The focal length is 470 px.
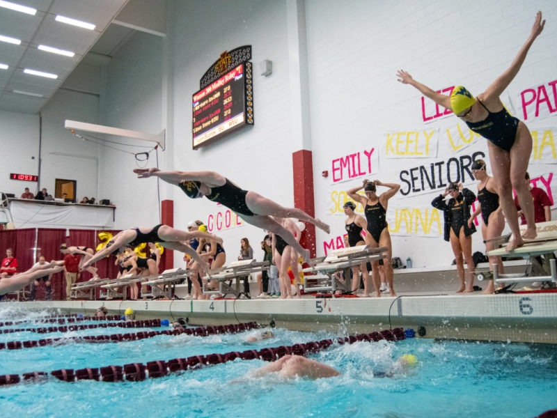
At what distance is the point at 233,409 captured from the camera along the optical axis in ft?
8.57

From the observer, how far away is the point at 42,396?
9.73 ft

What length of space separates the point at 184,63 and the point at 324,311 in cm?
1088

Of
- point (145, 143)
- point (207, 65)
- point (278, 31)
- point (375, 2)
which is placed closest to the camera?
point (375, 2)

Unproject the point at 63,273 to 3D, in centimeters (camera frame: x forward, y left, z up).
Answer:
(1489, 693, -208)

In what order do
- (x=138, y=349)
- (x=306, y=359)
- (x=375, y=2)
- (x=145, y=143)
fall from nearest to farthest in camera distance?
(x=306, y=359)
(x=138, y=349)
(x=375, y=2)
(x=145, y=143)

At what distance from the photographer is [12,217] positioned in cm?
1558

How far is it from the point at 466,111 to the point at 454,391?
202 cm

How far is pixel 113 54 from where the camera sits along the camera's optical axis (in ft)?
63.4

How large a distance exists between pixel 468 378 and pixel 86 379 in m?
2.65

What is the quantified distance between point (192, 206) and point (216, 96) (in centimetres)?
332

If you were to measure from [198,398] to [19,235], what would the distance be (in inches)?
576

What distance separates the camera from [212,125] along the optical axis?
1214 cm

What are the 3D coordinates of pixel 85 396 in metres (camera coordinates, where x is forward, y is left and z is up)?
(2.96, 1.23, -1.20)

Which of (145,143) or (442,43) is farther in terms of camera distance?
(145,143)

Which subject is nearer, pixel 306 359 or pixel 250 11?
pixel 306 359

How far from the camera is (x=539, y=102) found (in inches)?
248

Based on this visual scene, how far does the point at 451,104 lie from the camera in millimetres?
3601

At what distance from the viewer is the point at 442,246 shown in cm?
723

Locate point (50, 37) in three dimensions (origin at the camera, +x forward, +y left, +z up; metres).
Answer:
(12.99, 6.42, 4.84)

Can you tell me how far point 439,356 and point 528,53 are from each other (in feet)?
15.9

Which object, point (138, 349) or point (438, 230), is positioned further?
point (438, 230)

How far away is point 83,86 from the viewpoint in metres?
19.7
